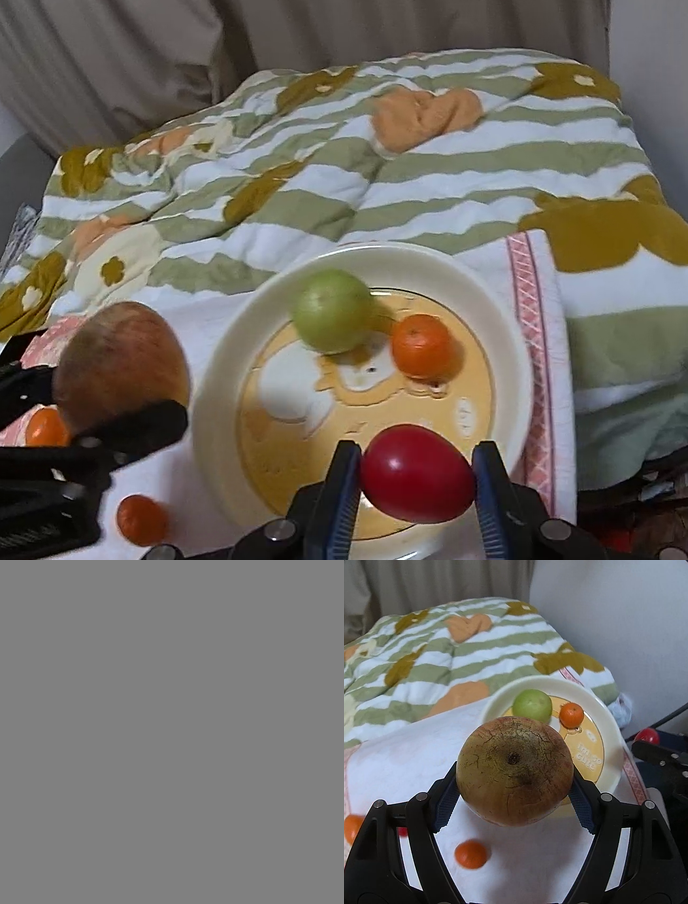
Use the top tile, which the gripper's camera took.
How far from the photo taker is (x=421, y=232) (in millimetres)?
513

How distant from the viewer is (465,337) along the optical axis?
0.231 m

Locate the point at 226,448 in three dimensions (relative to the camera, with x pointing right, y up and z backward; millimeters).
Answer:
(-78, -101, -229)

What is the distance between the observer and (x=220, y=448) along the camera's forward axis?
22.6 cm

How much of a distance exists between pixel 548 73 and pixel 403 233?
0.614 metres

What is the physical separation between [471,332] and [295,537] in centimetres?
18.5

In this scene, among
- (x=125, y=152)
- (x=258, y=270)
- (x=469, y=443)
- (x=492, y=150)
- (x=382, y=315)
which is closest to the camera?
(x=469, y=443)

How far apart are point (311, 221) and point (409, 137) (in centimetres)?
26.3

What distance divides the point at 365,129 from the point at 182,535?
0.681 m

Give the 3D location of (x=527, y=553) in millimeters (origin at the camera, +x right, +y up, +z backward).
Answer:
(34, -51, -57)

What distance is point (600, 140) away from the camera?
55.8 cm

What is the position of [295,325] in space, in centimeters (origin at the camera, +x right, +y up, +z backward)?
(-2.9, -2.7, -23.9)

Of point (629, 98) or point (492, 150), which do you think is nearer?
point (492, 150)

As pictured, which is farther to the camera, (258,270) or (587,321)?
(258,270)

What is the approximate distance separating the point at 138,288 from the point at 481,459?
80.7 centimetres

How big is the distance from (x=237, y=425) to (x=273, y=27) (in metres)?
1.290

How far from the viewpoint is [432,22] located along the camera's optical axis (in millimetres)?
1056

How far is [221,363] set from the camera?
25.7cm

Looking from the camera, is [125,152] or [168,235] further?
[125,152]

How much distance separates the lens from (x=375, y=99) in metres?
0.794

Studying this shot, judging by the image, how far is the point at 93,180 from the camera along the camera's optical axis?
0.999 meters

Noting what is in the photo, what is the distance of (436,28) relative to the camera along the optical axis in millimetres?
1073

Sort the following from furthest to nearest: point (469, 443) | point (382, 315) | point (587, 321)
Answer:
point (587, 321)
point (382, 315)
point (469, 443)
